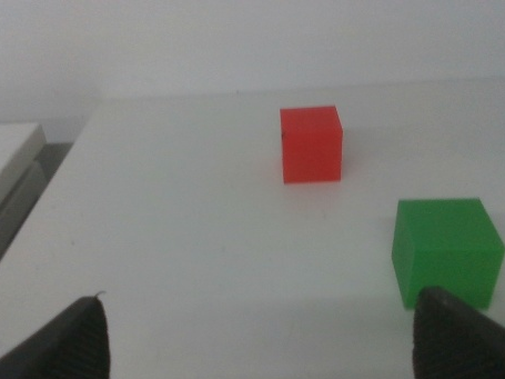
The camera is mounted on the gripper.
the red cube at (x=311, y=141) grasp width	5 cm
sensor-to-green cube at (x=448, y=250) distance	29 cm
